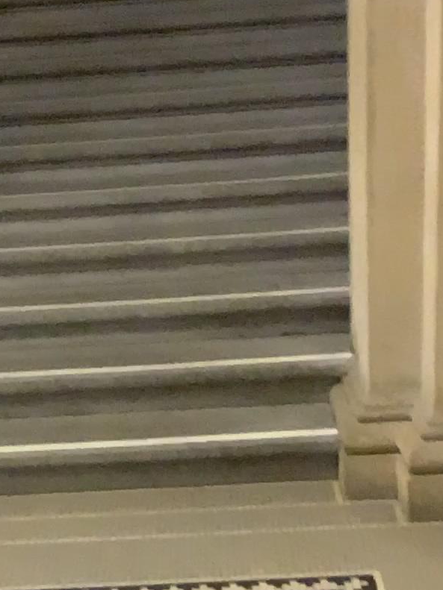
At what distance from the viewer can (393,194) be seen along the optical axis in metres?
3.53

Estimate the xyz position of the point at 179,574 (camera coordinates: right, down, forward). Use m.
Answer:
(-0.11, 0.75, 3.16)

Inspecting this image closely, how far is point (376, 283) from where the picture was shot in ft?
12.0

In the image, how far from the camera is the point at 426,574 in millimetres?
3076

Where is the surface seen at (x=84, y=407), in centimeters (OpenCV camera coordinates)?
(-45, 37, 397)

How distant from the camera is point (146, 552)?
3.30m

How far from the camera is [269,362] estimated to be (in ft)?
13.5

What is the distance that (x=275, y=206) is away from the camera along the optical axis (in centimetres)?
483

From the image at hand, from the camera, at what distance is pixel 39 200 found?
4.97m

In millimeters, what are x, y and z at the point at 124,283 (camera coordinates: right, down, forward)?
(-367, -40, 4541)

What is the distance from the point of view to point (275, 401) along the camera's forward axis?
156 inches

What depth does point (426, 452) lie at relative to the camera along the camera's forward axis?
343 centimetres
